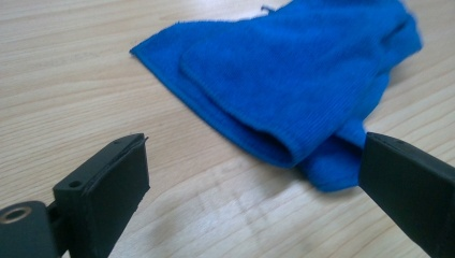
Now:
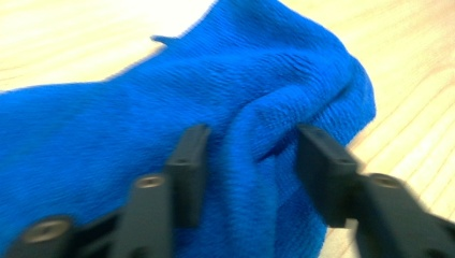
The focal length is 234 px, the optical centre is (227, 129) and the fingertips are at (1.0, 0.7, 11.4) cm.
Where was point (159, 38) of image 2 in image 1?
[265, 7]
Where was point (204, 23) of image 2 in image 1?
[296, 0]
